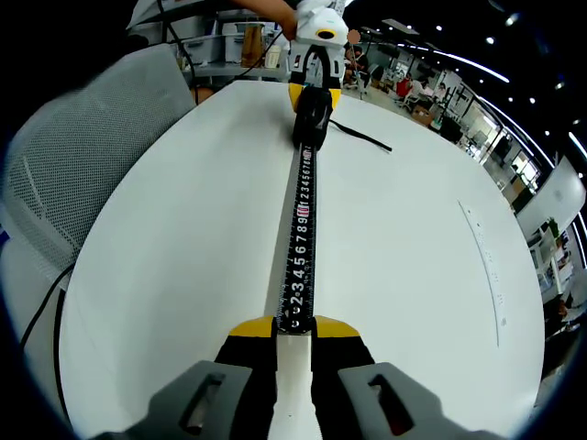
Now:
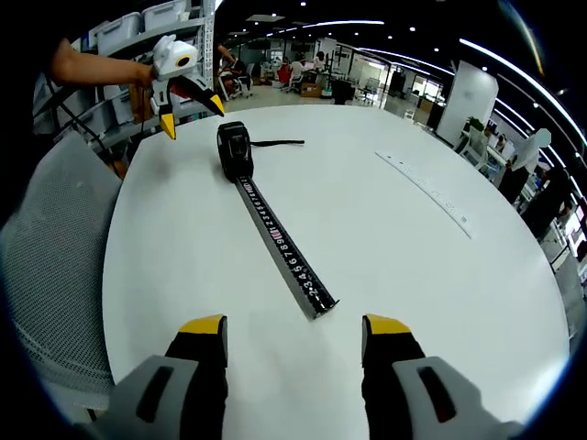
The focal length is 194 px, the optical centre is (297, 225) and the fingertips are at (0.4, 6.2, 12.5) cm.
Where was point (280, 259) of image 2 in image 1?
[285, 237]
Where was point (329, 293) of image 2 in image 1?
[311, 314]
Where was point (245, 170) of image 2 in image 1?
[313, 139]
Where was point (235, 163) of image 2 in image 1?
[305, 127]
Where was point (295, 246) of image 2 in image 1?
[314, 234]
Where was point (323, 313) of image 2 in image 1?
[293, 333]
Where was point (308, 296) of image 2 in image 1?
[286, 302]
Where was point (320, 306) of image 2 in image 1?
[292, 323]
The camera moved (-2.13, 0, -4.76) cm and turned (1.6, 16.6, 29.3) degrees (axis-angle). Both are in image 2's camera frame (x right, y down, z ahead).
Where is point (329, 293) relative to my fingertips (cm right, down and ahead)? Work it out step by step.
Match in image 1: (311, 314)
Lens distortion: too large to triangulate
Depth ~ 17.1 cm
Right of the camera ~ 3.0 cm
Down from the camera ~ 6.3 cm
Offset = (right, down, depth) - fingertips = (3.0, 6.3, 17.1) - (0.4, 6.2, 12.5) = (2.6, 0.1, 4.6) cm
Between the fingers? no
